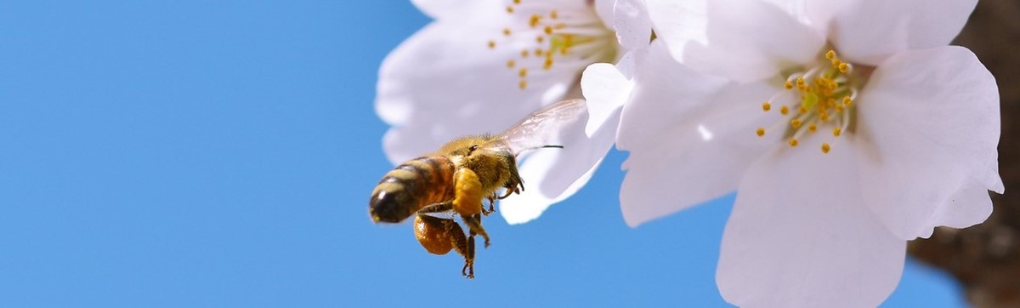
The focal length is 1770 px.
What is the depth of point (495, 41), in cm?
18.4
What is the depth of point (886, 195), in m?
0.151
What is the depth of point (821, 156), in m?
0.159
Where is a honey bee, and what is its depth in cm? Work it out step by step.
Position in the image: (466, 180)
Endpoints: (376, 221), (585, 105)
Apparent size = √((585 − 376)² + (221 − 105)²) = 239 px
Real size ≈ 1.8 cm
Distance from the camera = focal length × real size ÷ apparent size = 1770 × 1.8 ÷ 239 = 13.3 cm
